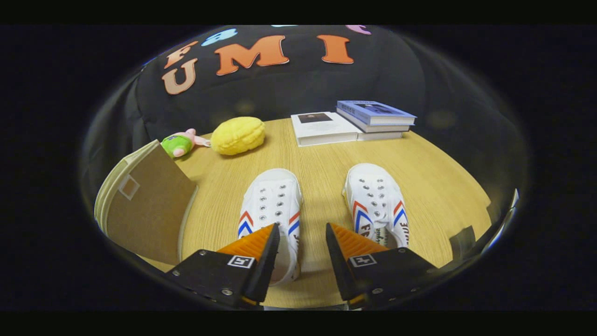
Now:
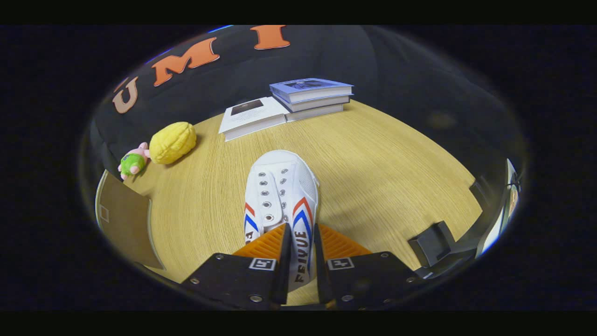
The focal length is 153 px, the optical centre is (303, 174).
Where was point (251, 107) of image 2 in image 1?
[319, 119]
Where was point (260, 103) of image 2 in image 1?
[327, 117]
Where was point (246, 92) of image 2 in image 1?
[307, 102]
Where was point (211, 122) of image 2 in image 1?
[272, 125]
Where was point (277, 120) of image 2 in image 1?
[349, 136]
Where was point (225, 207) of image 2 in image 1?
[312, 205]
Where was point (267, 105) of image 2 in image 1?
[336, 121]
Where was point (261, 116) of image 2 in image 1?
[337, 131]
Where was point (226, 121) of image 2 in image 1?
[299, 128]
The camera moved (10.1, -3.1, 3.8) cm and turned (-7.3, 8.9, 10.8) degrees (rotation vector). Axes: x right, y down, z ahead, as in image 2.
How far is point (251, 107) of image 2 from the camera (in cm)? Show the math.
In image 1: (319, 119)
Lens distortion: too large to triangulate
Estimated depth: about 41.0 cm
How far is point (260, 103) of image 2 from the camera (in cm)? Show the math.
In image 1: (327, 117)
Lens distortion: too large to triangulate
Estimated depth: about 42.3 cm
